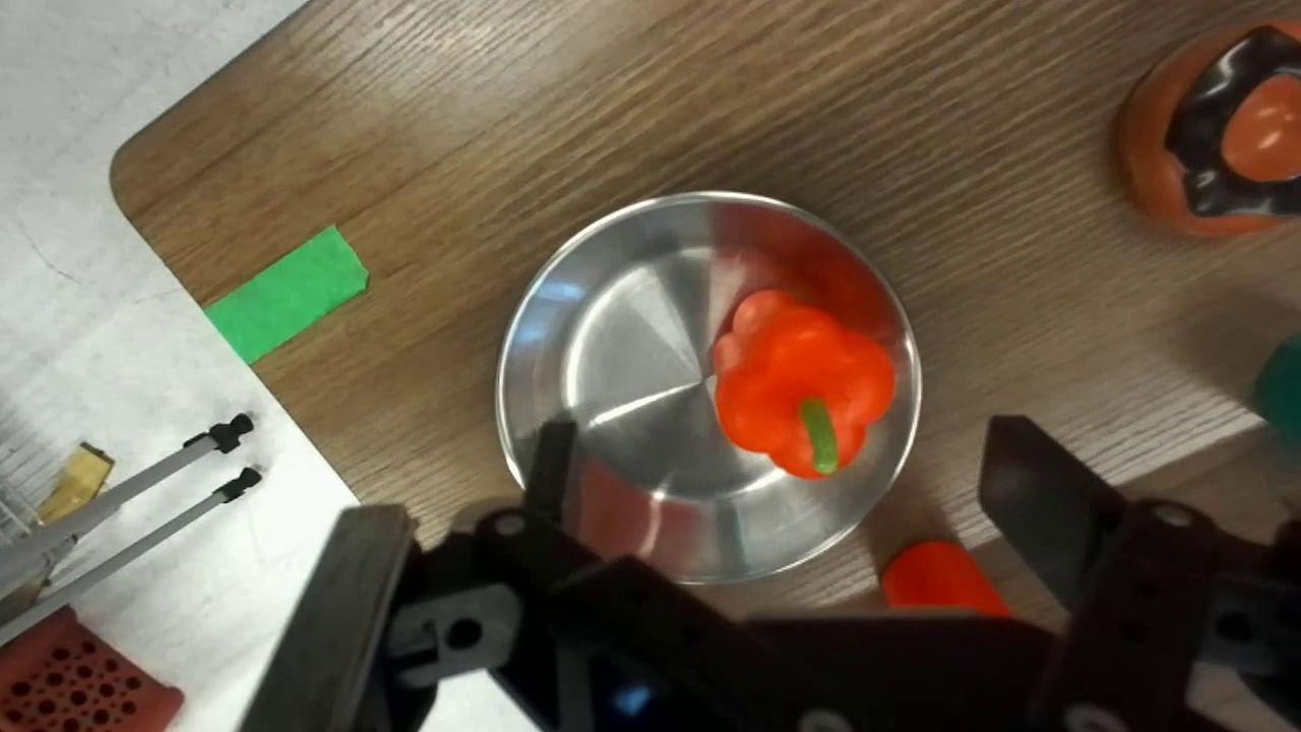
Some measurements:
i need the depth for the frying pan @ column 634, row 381 10.7 in or so.
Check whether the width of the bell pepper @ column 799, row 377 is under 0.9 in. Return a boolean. False
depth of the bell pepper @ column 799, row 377 Looks like 8.2 in.
